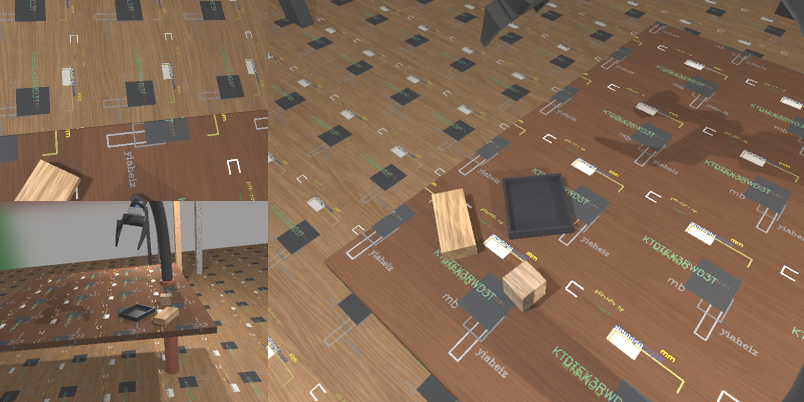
> Estimate depth: pixel 125,140. Report lengths in centimeters.
Estimated at 43 cm.
> Measure pixel 171,145 to pixel 22,199, straight line. Report lengths in centimeters.
I'd say 21 cm.
> Along the viewing direction, how far away is pixel 171,145 (centimeters)?
It's roughly 44 cm from the lens.
> Checking: how far is pixel 22,199 from my camera right now (centimeters)?
Somewhere near 37 cm.
> Where along the depth axis is pixel 84,36, counting from the camera (centimeters)?
The camera is 121 cm from pixel 84,36.
> closer to camera: pixel 56,185 or pixel 213,119?
The nearer one is pixel 56,185.
> Pixel 126,177 is less than 30 cm from camera, true?
no
